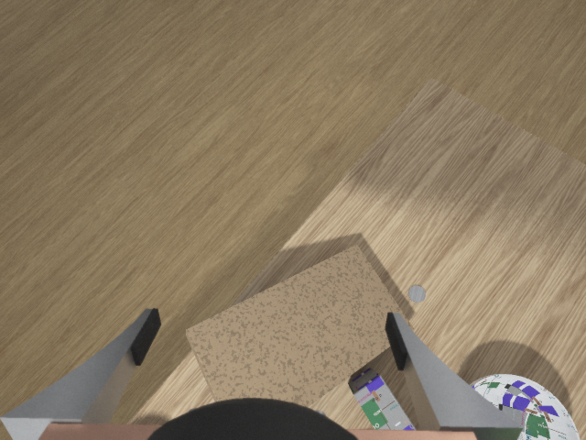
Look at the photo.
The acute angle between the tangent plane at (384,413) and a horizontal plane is 0 deg.
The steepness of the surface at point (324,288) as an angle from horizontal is 23 deg.
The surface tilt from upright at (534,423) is 46 deg.
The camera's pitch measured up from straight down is 19 deg.
